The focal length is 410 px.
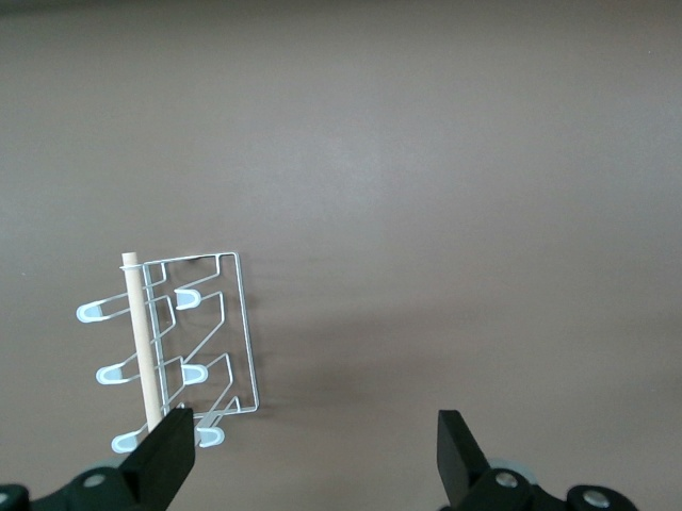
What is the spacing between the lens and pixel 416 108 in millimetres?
554

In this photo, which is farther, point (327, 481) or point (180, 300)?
point (327, 481)

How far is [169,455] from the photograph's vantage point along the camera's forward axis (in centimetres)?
13.0

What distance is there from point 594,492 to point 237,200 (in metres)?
0.53

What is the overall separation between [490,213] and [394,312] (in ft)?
0.62

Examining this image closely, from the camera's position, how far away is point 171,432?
0.13 m

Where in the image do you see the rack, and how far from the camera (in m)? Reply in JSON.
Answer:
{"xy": [197, 341], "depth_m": 0.580}

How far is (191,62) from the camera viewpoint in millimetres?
550

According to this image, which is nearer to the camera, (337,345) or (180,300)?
(180,300)

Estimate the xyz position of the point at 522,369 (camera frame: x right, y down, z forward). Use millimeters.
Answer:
(252, 155, 581)

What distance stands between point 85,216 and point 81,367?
0.706 ft

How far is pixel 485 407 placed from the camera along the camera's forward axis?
58.5 centimetres

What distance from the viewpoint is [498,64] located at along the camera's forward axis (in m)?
0.55

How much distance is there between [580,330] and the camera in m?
0.58

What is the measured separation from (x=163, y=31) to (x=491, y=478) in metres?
0.64

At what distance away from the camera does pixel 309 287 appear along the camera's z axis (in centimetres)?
57.3

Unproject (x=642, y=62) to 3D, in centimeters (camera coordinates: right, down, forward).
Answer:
(39.8, -26.5, 54.7)
